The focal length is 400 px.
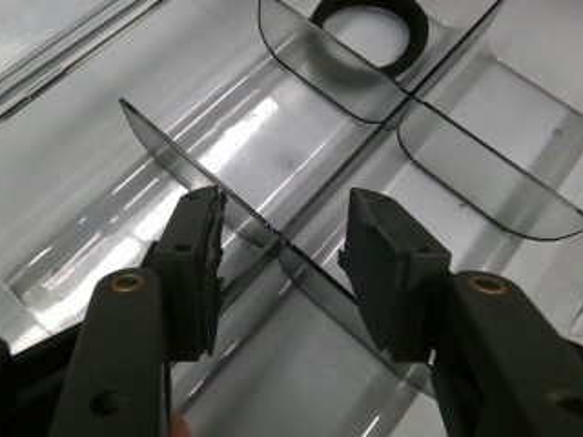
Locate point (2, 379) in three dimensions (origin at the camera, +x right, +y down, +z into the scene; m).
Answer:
(-0.035, 0.019, 0.044)

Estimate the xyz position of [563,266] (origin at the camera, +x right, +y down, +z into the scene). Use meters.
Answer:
(0.085, 0.015, 0.132)

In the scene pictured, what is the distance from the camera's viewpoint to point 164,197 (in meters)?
0.123

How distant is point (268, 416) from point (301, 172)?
0.242 feet

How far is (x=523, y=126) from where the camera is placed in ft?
0.492

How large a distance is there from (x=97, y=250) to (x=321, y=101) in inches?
3.59

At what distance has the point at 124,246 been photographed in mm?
116

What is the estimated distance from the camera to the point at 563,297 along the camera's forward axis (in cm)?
12.8

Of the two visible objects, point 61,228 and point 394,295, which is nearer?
point 394,295

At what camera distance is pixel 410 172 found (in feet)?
0.449

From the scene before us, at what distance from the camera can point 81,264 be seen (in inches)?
4.41

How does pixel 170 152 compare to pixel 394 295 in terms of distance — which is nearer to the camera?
pixel 394 295

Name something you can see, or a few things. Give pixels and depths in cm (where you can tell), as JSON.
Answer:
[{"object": "tray", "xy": [8, 237], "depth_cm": 11.2}, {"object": "clear divider", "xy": [190, 168]}, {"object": "ring", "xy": [376, 31]}]

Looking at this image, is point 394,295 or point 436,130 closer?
point 394,295

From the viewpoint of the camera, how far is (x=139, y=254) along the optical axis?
11.5cm

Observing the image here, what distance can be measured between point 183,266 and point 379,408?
77 millimetres

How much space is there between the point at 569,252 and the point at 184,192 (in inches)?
4.90

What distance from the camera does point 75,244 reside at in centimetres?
11.4
